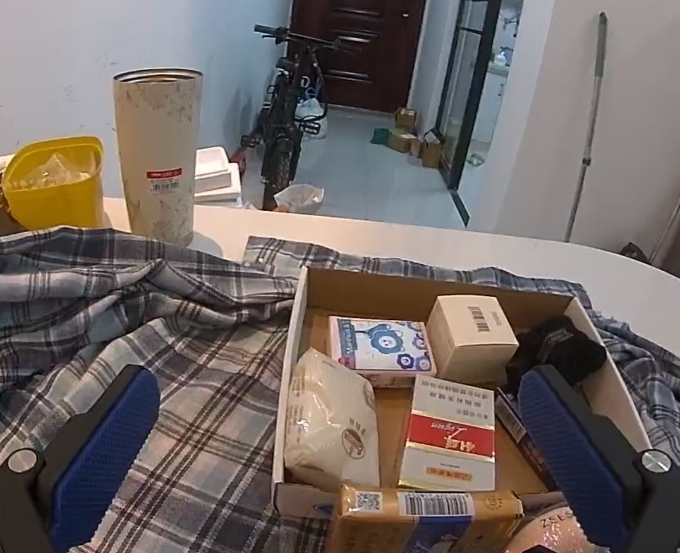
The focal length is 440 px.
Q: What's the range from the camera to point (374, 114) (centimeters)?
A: It's 386.1 cm away.
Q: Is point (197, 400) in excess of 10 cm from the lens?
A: yes
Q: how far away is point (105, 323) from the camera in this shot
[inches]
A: It's 10.8 in away.
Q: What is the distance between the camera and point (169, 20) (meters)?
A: 1.153 m from the camera.
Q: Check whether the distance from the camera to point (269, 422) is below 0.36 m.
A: yes
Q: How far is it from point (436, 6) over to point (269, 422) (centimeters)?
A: Close to 368.9 cm.
